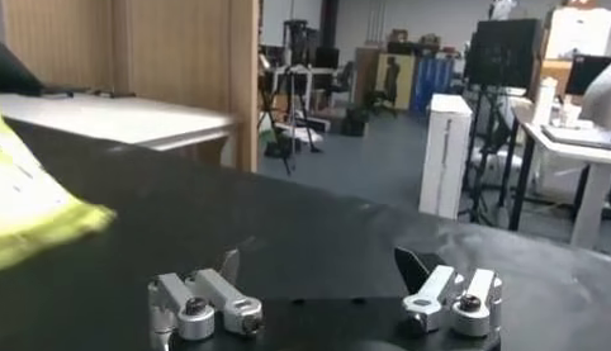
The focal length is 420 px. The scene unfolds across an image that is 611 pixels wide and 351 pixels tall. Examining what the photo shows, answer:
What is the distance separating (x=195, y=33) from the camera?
1.69 meters

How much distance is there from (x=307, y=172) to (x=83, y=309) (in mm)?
3220

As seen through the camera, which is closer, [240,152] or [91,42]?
[240,152]

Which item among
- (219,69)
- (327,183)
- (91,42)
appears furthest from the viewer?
(327,183)

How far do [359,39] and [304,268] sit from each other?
7.54 m

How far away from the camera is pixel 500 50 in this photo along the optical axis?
201.0 cm

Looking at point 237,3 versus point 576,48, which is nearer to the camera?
point 237,3

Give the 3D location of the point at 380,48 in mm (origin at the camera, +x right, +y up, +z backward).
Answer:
(1291, 2179, -7132)

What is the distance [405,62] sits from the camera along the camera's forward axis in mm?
7104

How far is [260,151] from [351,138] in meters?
1.39

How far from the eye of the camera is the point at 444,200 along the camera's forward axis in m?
1.25

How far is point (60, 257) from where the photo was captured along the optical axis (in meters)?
0.44

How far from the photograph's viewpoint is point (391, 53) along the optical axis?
714.2 centimetres

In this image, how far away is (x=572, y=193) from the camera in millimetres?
3225

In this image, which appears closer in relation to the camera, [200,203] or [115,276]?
[115,276]

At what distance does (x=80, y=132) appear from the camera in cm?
102.5

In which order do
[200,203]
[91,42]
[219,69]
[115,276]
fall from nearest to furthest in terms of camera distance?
[115,276] → [200,203] → [219,69] → [91,42]

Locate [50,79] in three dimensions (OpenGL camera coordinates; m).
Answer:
(-1.287, 0.485, -2.065)

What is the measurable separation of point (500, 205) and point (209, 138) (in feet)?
8.20

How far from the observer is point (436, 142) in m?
1.22

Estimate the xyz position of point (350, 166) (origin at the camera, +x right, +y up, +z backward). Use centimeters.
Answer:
(40.9, 8.5, -385.2)

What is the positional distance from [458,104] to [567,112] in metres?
0.58

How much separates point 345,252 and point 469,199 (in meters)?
2.97
